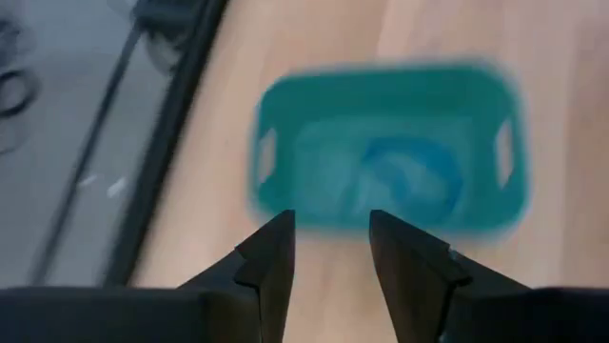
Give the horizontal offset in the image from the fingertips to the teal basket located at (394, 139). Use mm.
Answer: right: 55
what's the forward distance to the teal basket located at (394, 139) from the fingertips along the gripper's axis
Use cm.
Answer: 13.1
